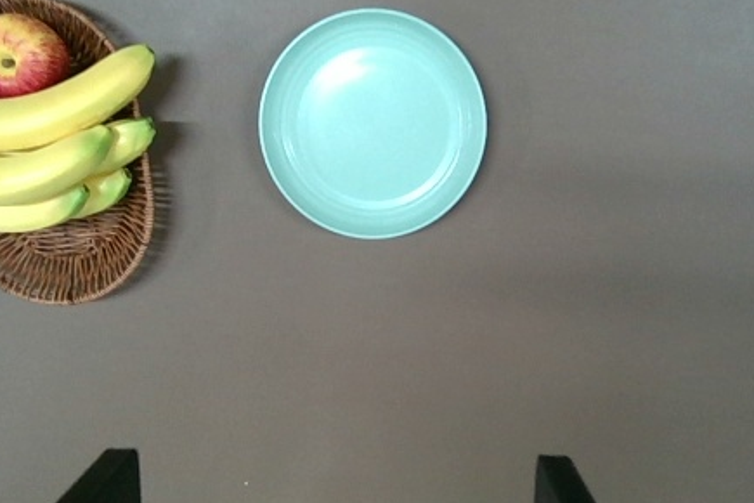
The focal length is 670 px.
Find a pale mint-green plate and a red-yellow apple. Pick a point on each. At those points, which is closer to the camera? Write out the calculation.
Pale mint-green plate: at (371, 125), depth ≈ 60.6 cm
Red-yellow apple: at (16, 52), depth ≈ 53.2 cm
Depths: 53.2 < 60.6
Answer: red-yellow apple
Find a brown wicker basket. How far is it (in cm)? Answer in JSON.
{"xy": [47, 250], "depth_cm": 64.1}
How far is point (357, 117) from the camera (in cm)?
60.5
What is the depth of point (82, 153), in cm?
52.9
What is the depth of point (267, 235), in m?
0.638
